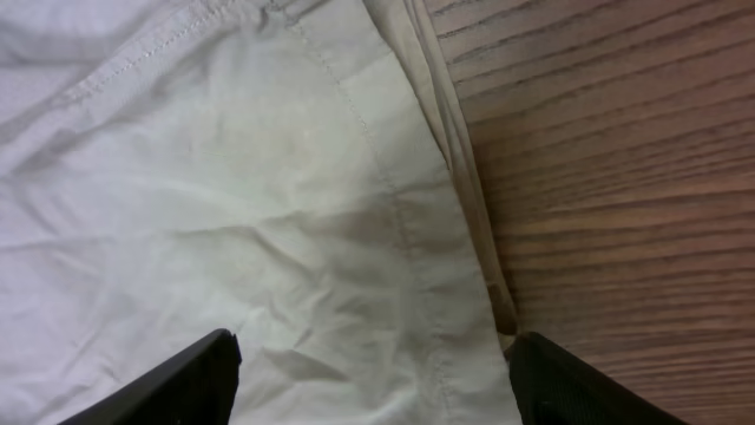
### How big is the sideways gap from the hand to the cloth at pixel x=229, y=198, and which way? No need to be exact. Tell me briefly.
Approximately 8 cm to the left.

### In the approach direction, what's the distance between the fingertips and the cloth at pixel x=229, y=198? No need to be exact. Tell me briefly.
12 cm in the pointing direction.

